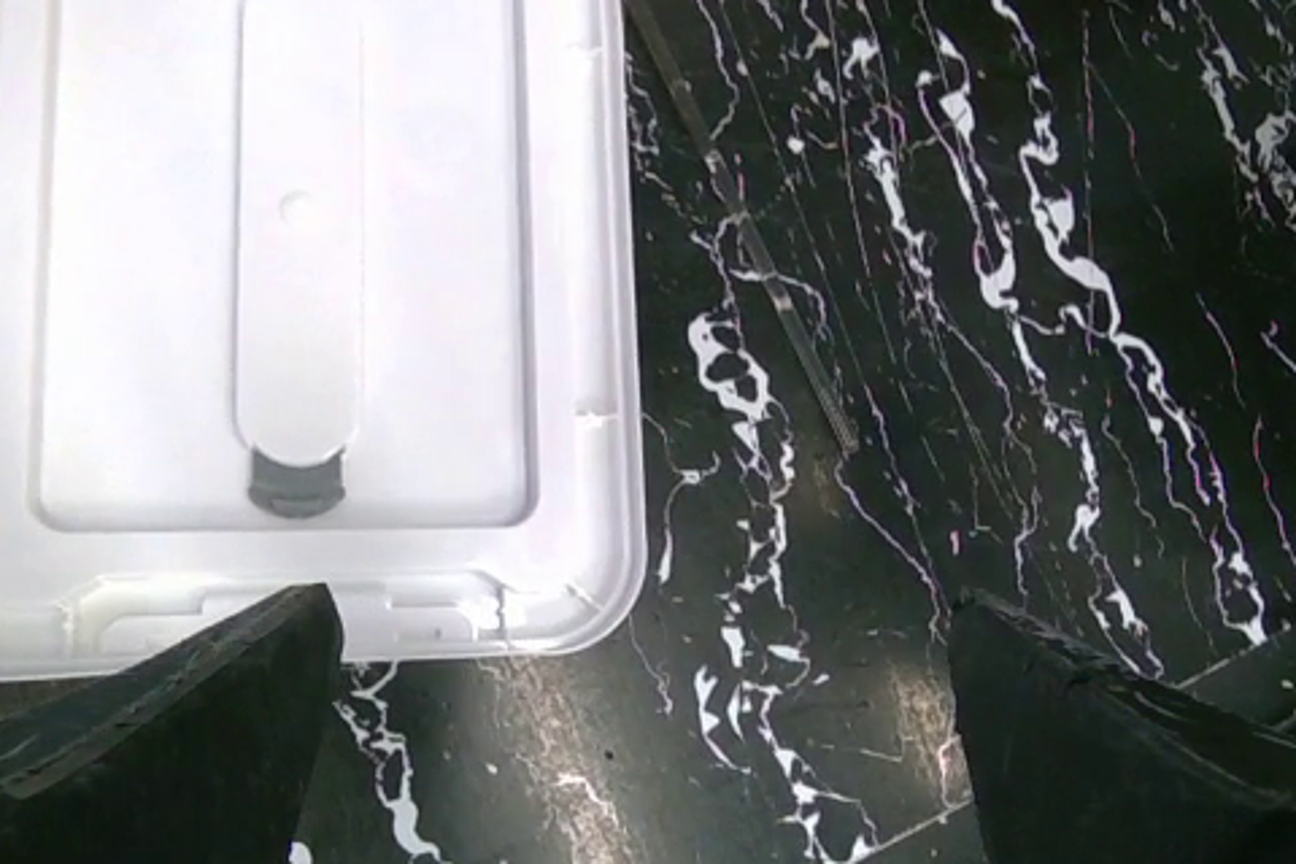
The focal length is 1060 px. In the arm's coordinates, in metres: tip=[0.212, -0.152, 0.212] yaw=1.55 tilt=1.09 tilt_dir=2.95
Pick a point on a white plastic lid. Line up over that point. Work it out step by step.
White plastic lid: at (263, 290)
Where the gripper would land: (453, 648)
Gap right in the image ≈ -0.065 m
Gap up in the image ≈ 0.112 m
Image right, in the arm's axes = (cos(yaw), sin(yaw)) = (cos(1.55), sin(1.55)) = (0.021, 1.000)
Image up, in the arm's axes = (-sin(yaw), cos(yaw)) = (-1.000, 0.021)
Move = gap right · image right + gap up · image up = -0.065 · (0.021, 1.000) + 0.112 · (-1.000, 0.021) = (-0.113, -0.063) m
Goal = tip + move = (0.212, -0.152) + (-0.113, -0.063) = (0.099, -0.215) m
Length of the move = √((-0.113)² + (-0.063)²) = 0.129 m
Lined up to begin with (within 0.02 m)? 0.129 ≥ 0.02, so no
